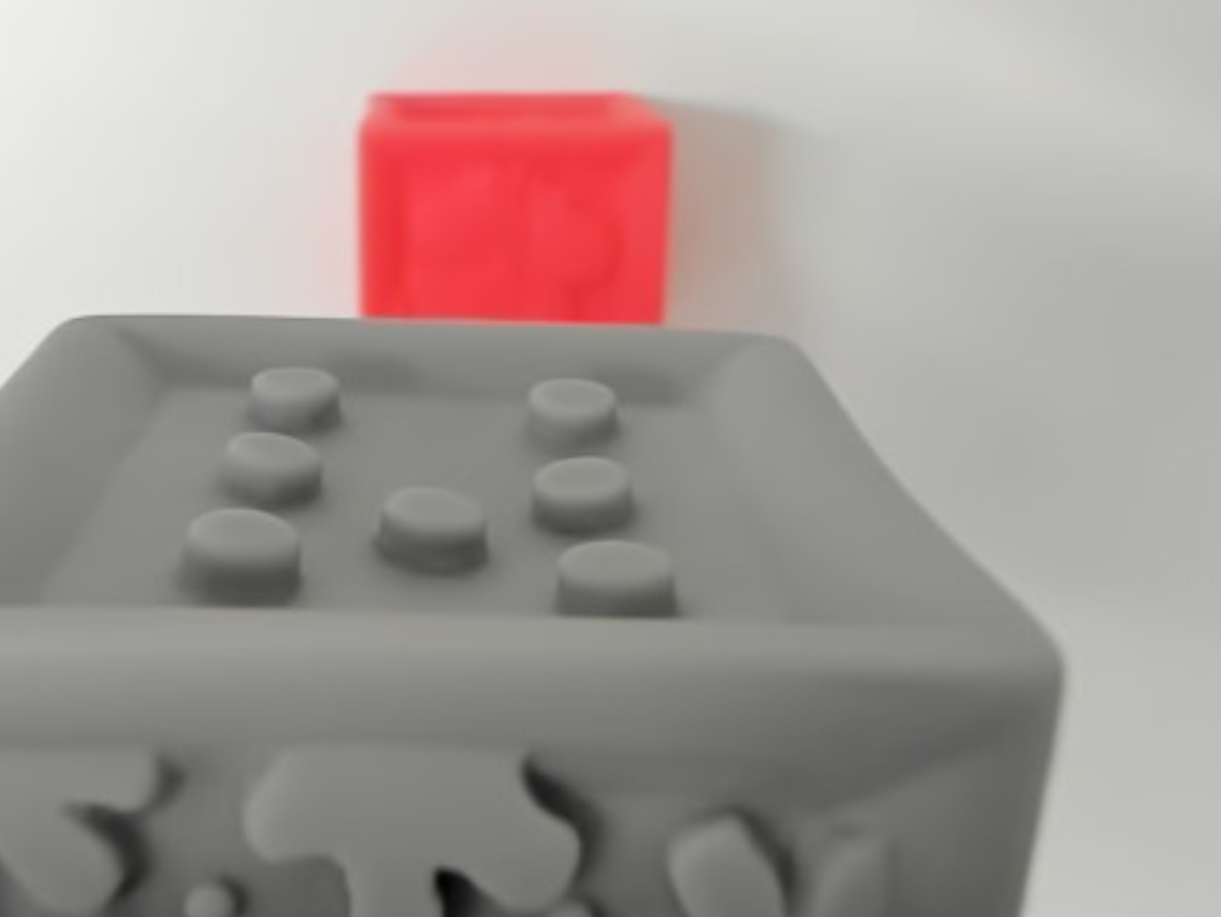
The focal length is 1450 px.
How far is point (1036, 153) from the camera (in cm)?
30.0
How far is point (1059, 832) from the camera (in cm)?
34.5
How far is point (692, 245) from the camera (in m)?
0.306
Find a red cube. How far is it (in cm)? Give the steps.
Location: (511, 207)
Edge pixels: (362, 209), (666, 209)
Size in the image = 666 - 362 = 304 px
True size ≈ 5.3 cm
Depth = focal length × true size / size in the image = 1450 × 5.3 / 304 = 25.3 cm
